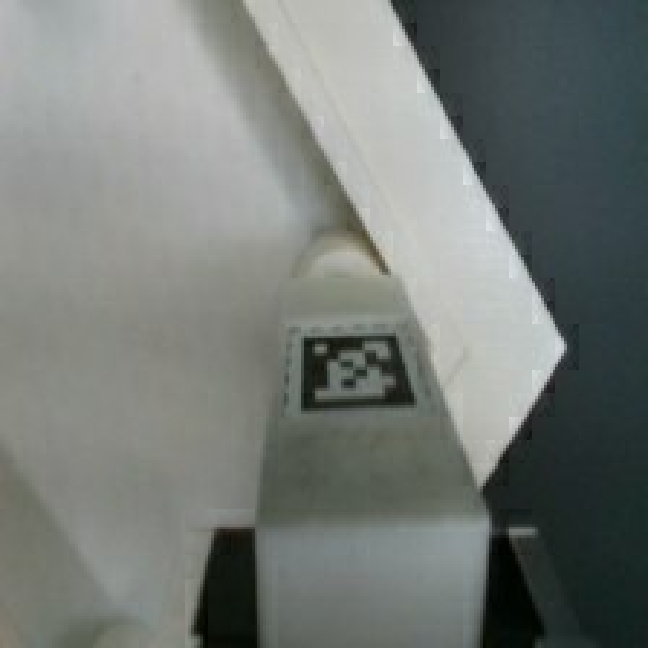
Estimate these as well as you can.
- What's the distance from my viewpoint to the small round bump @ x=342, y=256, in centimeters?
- Maybe 13.2 cm.
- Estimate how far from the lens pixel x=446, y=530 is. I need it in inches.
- About 2.4 in from the camera.
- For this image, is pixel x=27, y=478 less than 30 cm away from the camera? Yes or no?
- yes
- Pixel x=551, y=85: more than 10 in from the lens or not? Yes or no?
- no
